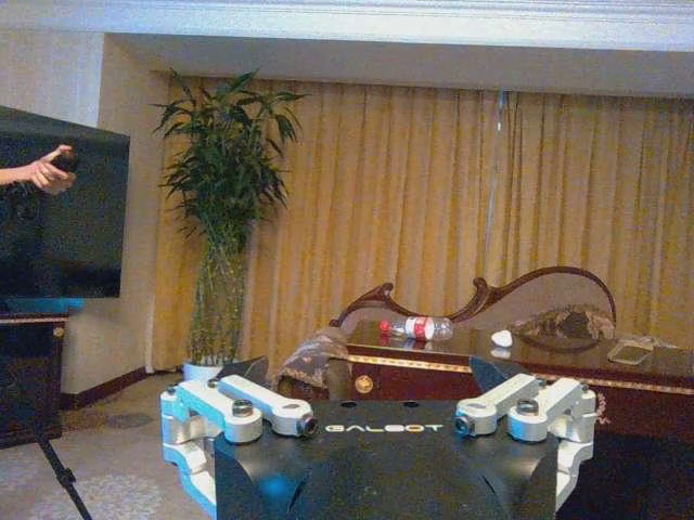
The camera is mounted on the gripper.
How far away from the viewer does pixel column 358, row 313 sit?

About 103.3 in from the camera.

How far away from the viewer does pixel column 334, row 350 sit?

About 79.4 in from the camera.

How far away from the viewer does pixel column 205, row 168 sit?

About 96.8 in from the camera.

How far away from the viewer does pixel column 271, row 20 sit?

About 96.9 in from the camera.

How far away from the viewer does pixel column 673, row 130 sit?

About 119.6 in from the camera.

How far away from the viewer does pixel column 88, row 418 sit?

About 96.2 in from the camera.

